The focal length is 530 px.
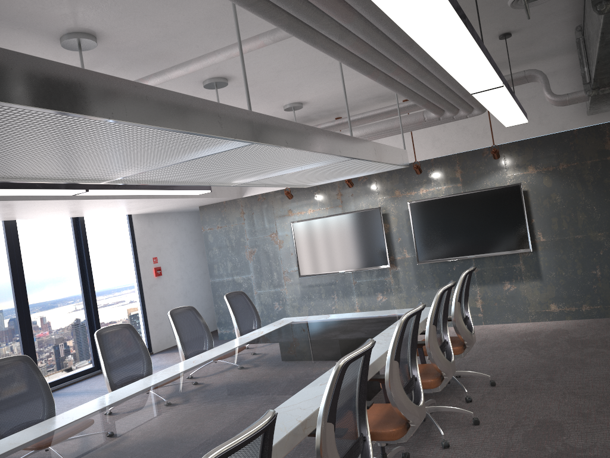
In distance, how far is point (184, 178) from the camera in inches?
170

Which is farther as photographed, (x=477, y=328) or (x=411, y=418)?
(x=477, y=328)

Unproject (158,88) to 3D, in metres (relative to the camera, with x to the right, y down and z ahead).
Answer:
(-0.68, -0.65, 2.47)

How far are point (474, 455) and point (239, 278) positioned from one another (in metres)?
6.44

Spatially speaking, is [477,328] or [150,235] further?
[150,235]

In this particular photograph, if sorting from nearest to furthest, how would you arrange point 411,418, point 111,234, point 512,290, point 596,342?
point 411,418 → point 596,342 → point 512,290 → point 111,234

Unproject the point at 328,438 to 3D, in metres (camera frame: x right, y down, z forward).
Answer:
(0.10, 0.90, 2.29)

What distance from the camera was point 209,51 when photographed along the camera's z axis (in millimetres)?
4450

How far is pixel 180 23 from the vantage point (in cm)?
382

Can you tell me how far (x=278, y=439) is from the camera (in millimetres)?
2537

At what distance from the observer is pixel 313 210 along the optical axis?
8860mm

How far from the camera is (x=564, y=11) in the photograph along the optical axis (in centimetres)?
483

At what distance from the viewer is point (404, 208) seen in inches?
321

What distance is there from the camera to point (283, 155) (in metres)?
3.95

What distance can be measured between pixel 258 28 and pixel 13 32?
1.71 meters

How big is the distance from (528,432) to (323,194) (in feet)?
17.8

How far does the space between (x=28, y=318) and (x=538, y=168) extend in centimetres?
753

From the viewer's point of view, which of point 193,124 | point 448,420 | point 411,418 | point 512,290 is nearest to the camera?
point 193,124

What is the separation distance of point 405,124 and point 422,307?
352 cm

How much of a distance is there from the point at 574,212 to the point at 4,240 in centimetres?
791

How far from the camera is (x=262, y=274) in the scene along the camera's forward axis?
30.9 ft

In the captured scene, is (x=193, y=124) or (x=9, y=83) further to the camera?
(x=193, y=124)

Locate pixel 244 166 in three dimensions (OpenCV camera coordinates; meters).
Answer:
(-0.48, -0.50, 4.18)
